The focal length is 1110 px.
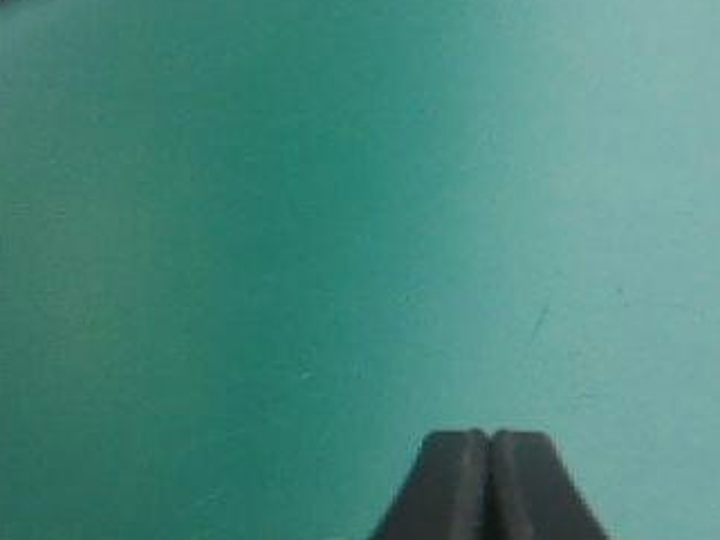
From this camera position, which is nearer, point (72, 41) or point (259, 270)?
point (259, 270)

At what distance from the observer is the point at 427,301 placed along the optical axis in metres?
0.520

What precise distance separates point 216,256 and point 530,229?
0.155 meters

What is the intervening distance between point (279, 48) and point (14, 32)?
161 millimetres

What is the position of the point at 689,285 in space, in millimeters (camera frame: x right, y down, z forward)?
(152, 8, 499)

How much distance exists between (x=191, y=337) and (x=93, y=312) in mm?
53

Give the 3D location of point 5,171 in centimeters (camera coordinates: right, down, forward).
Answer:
(-18.5, -5.3, 60.9)

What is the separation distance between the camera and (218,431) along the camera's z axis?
1.653 ft

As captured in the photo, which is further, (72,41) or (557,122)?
(72,41)

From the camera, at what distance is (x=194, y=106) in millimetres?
612

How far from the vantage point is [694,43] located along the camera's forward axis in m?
0.575

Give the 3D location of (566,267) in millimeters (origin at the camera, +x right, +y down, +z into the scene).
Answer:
(97, -1, 516)

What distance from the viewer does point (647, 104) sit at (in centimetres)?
55.9

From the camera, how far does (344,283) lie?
0.534 metres

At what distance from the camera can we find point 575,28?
0.595 meters

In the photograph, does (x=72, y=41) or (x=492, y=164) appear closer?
(x=492, y=164)

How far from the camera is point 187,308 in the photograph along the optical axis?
21.37 inches

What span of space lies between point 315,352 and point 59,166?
7.38 inches

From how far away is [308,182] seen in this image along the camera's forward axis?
0.570 meters

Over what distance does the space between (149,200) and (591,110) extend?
23.2cm

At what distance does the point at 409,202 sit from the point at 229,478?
15.9cm
